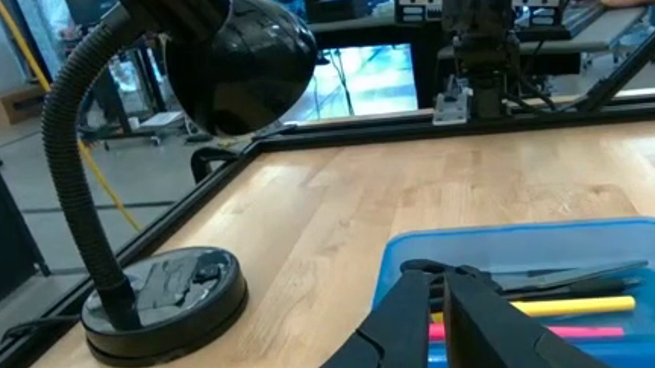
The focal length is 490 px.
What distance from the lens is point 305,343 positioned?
0.374m

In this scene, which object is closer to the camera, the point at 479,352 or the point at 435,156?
the point at 479,352

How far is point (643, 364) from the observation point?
0.242m

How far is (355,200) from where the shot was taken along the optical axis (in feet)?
1.999

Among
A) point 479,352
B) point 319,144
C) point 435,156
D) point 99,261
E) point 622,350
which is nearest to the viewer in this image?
point 479,352

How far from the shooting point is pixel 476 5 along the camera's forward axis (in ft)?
1.715

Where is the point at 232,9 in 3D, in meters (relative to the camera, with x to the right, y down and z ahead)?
(-0.072, -0.135, 0.395)

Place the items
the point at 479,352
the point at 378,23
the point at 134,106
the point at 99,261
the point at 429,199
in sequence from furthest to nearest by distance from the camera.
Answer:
the point at 134,106 > the point at 378,23 > the point at 429,199 > the point at 99,261 > the point at 479,352

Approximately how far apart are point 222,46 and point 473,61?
1.357ft

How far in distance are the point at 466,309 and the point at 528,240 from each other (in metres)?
0.343

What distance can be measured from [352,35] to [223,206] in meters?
0.904

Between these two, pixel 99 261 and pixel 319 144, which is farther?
pixel 319 144

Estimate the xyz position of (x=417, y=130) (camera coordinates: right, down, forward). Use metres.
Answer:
(0.148, -0.086, 0.789)

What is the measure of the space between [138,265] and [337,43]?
3.667ft

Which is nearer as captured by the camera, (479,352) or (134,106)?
(479,352)

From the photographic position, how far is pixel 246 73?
405mm

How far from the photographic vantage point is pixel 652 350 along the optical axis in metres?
0.239

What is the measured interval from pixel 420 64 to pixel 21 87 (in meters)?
5.320

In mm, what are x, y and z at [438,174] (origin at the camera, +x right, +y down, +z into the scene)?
(148, -12, 637)

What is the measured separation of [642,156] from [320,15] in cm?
106.5

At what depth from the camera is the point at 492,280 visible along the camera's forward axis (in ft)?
1.271

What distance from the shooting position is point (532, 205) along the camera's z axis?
506 mm

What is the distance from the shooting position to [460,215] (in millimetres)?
517
